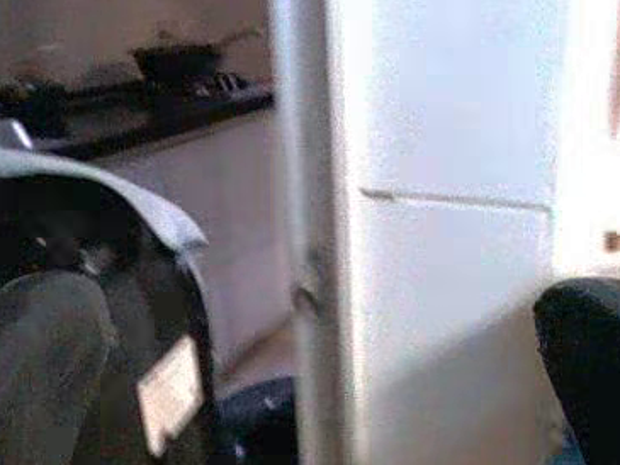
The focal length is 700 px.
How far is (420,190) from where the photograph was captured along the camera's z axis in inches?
16.83

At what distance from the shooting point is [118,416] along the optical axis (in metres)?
0.367

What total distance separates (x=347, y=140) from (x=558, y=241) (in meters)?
0.137

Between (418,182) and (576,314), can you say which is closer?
(576,314)

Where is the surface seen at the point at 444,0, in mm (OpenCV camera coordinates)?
(72, -126, 381)

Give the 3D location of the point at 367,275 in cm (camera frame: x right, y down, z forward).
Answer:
(3.8, 2.9, 46.5)

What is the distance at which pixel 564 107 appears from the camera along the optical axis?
379 mm

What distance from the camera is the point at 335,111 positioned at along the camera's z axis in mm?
422

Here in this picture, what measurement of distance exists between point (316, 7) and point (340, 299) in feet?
0.616

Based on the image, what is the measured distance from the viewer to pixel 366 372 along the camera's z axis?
1.613 feet

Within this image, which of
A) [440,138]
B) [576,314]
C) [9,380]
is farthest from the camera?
[440,138]

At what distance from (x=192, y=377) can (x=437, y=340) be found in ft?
0.526

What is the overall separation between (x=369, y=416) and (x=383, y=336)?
67 mm

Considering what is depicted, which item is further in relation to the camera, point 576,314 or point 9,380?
point 576,314

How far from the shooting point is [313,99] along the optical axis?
42.2 centimetres

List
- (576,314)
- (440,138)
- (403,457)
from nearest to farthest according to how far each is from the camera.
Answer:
(576,314)
(440,138)
(403,457)

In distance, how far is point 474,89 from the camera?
1.283 feet

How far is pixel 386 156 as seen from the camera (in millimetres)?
429

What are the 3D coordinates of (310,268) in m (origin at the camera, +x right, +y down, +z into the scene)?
(0.000, 0.024, 0.466)

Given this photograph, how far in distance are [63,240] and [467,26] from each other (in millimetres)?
262

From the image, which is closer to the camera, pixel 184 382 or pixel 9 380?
pixel 9 380

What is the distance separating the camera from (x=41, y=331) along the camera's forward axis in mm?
80

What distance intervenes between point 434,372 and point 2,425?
1.391 feet
